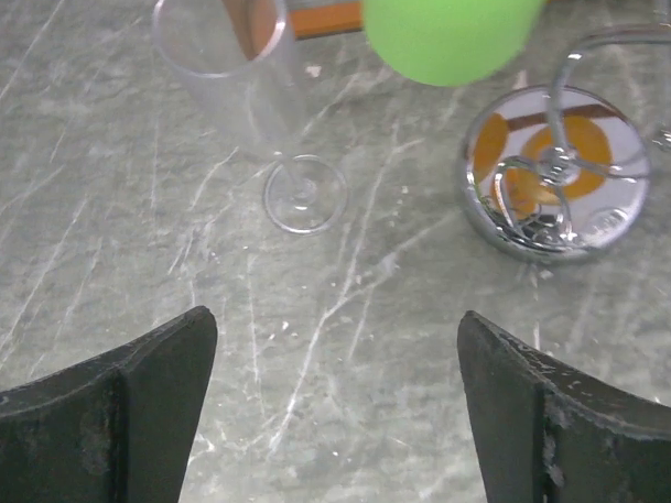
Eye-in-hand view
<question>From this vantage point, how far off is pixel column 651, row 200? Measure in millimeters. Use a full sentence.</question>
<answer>The distance from the camera to pixel column 651, row 200 is 362 millimeters.</answer>
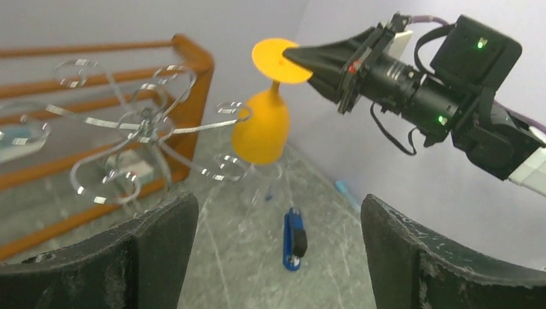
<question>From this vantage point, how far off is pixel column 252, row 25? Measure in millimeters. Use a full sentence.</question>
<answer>The distance from the camera to pixel column 252, row 25 is 855 millimeters.</answer>
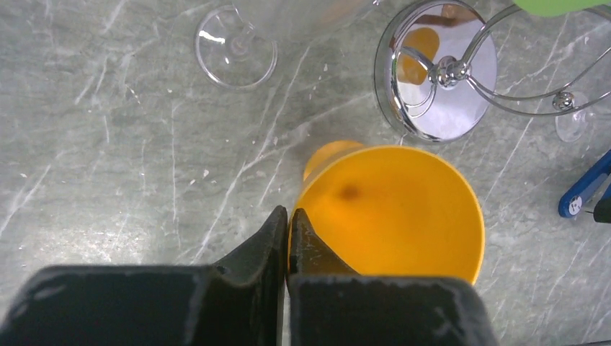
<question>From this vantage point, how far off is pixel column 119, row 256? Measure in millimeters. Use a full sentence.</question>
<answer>The distance from the camera to pixel column 119, row 256 is 252 millimeters.</answer>
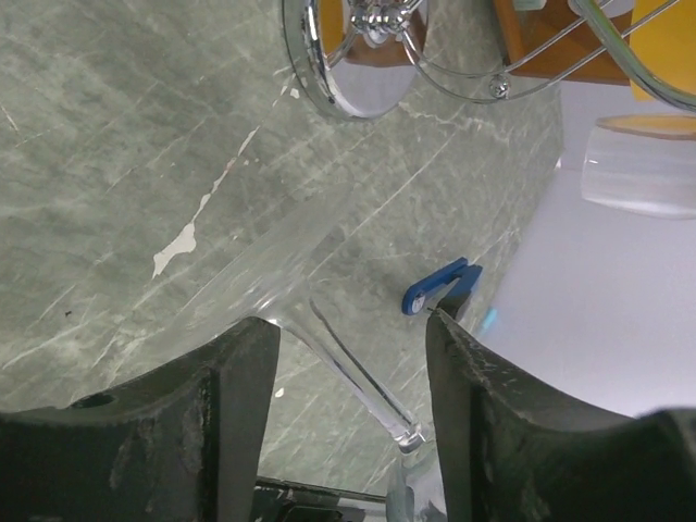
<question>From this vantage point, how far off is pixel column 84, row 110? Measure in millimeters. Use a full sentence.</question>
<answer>The distance from the camera to pixel column 84, row 110 is 224 millimeters.</answer>
